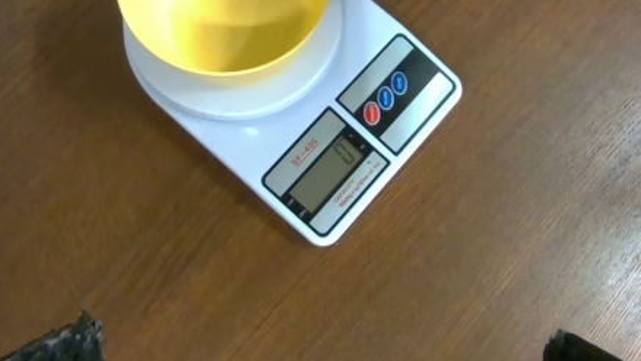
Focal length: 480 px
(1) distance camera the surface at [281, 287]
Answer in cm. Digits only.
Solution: 31.0
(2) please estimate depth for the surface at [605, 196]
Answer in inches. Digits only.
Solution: 13.0
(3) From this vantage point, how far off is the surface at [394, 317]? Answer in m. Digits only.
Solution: 0.308
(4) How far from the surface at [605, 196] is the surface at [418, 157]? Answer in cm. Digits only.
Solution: 13.6
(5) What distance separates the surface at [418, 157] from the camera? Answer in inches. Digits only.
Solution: 13.0
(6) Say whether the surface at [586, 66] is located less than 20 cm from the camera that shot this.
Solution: no
